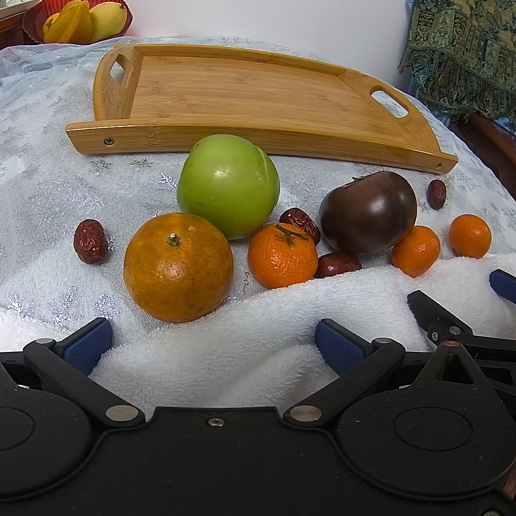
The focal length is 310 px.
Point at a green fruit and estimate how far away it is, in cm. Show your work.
Location: (227, 186)
Edge pixels: (186, 159), (273, 210)
Apparent size = sqrt((273 - 186)^2 + (210 - 159)^2) = 101 px
True size: about 5.5 cm
Distance from the camera = focal length * true size / apparent size = 310 * 5.5 / 101 = 16.9 cm
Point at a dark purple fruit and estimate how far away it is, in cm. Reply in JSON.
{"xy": [368, 212], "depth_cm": 16.3}
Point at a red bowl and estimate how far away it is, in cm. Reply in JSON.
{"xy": [33, 22], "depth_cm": 40.5}
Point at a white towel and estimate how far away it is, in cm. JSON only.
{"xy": [217, 355], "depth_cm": 13.3}
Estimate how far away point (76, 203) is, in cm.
19.5
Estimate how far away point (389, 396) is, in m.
0.060
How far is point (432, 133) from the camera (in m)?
0.282
